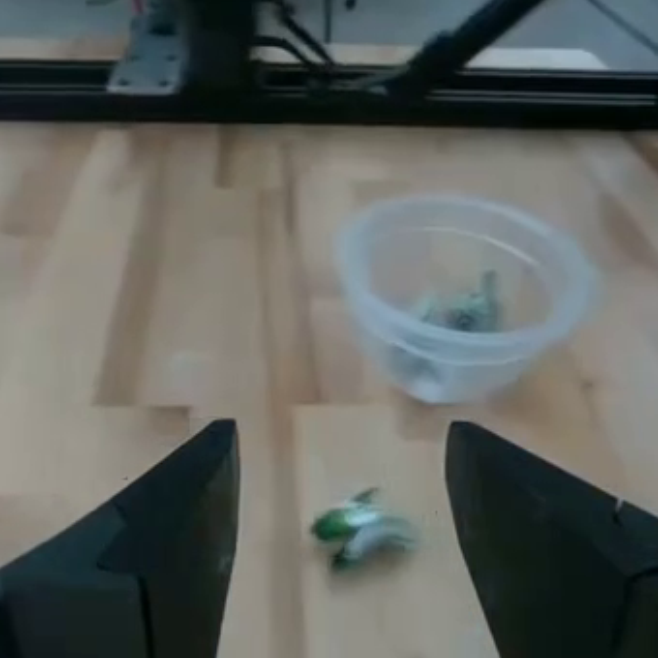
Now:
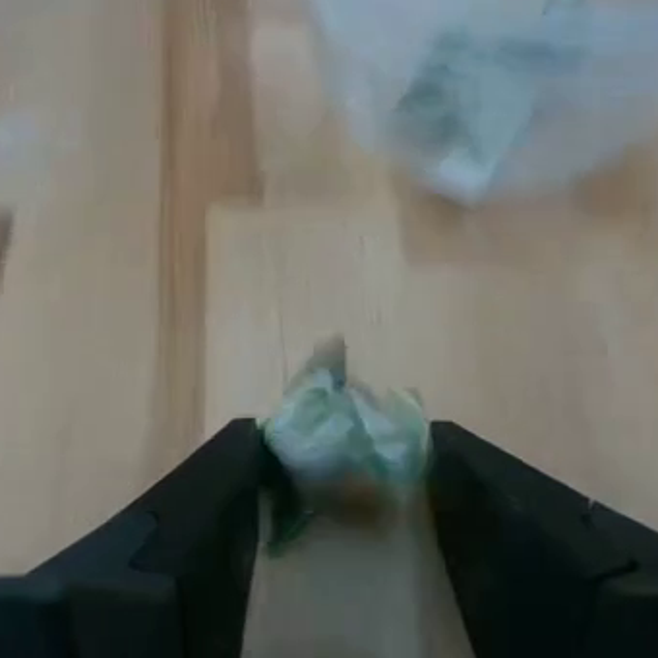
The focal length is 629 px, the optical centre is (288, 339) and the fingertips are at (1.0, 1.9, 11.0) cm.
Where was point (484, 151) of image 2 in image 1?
[440, 378]
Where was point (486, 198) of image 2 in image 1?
[441, 400]
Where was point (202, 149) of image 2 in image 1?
[287, 371]
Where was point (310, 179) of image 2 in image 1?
[347, 388]
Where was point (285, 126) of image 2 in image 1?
[332, 360]
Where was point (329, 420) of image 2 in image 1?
[366, 509]
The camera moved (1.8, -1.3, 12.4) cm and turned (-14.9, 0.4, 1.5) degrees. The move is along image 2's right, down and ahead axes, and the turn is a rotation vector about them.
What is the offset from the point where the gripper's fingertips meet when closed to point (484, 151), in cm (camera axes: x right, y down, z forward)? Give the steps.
Match in image 1: (440, 378)
Lens distortion: small
Without the rotation = (440, 378) rotated by (14.9, -0.4, -1.5) degrees = (437, 209)
Shift in y = 209 - 151 = 58 px
Pixels from centre = 209 - 339 = -130 px
Depth = (focal length * move down - pixels from centre * move ahead) / shift = (629 * (-1.3) - (-130) * 12.4) / 58 = (-817.7 - (-1612)) / 58 = 794.3 / 58 = 13.7 cm
Right of the camera = (x - centre x) * depth / focal length = (484 - 288) * 13.7 / 629 = 4.3 cm
Down from the camera = (y - centre y) * depth / focal length = (151 - 339) * 13.7 / 629 = -4.1 cm
From the fingertips = (right, down, depth) - fingertips = (4.3, -4.1, 13.7) - (1.0, 1.9, 11.0) = (3.3, -6.0, 2.7) cm
Between the fingers? no
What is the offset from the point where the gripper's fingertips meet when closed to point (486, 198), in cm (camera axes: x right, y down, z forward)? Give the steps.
Match in image 1: (441, 400)
Lens distortion: small
Without the rotation = (441, 400) rotated by (14.9, -0.4, -1.5) degrees = (437, 231)
Shift in x = 437 - 486 = -49 px
Pixels from centre = 437 - 288 = 149 px
Depth = (focal length * move right - pixels from centre * move ahead) / shift = (629 * 1.8 - 149 * 12.4) / (-49) = (1132.2 - 1847.6) / (-49) = -715.4 / (-49) = 14.6 cm
Right of the camera = (x - centre x) * depth / focal length = (486 - 288) * 14.6 / 629 = 4.6 cm
Down from the camera = (y - centre y) * depth / focal length = (198 - 339) * 14.6 / 629 = -3.3 cm
From the fingertips = (right, down, depth) - fingertips = (4.6, -3.3, 14.6) - (1.0, 1.9, 11.0) = (3.6, -5.2, 3.6) cm
Between the fingers? no
